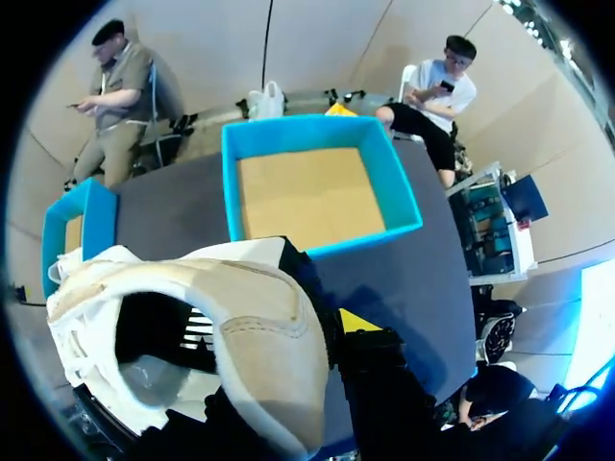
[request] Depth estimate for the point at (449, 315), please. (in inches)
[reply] It's 20.5 inches away.
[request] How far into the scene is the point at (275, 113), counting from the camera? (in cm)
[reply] Around 132.2 centimeters.
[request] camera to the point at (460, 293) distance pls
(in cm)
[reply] It's roughly 55.2 centimeters from the lens.
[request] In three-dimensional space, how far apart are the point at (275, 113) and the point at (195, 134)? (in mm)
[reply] They're about 685 millimeters apart.
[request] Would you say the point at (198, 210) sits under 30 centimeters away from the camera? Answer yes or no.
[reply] no
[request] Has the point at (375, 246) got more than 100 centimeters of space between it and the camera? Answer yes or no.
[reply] no
